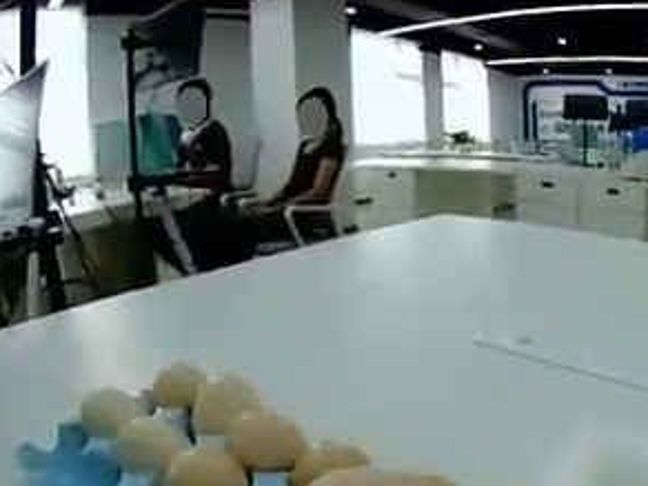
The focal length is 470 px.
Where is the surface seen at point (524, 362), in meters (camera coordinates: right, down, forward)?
(0.173, 0.102, 0.370)

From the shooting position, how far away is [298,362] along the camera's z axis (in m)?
0.405

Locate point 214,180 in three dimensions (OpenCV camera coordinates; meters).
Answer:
(-0.606, -0.346, 2.527)

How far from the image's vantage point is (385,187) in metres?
3.488

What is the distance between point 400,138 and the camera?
20.135ft

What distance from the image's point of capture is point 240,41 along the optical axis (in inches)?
201.95

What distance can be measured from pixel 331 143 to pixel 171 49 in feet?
3.311

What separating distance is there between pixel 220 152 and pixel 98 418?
8.768 ft

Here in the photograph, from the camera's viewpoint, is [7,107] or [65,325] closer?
[65,325]

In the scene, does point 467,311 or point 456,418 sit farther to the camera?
point 467,311

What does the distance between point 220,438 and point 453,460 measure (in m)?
0.140

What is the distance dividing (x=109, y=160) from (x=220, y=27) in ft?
7.404

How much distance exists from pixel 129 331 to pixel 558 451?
0.447 metres

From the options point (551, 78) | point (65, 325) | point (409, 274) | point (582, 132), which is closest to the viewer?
point (65, 325)

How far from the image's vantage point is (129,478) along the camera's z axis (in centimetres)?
19.6

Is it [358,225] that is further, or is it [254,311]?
[358,225]

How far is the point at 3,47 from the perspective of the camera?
3.449m

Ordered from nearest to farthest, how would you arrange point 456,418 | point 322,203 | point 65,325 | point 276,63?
point 456,418
point 65,325
point 322,203
point 276,63

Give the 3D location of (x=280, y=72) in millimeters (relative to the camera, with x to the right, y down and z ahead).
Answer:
(-443, -1700, 4434)

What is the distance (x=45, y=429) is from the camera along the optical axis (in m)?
0.299

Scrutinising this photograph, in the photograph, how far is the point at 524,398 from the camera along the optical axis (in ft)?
1.038

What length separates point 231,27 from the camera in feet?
16.553

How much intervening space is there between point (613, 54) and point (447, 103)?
8.732ft
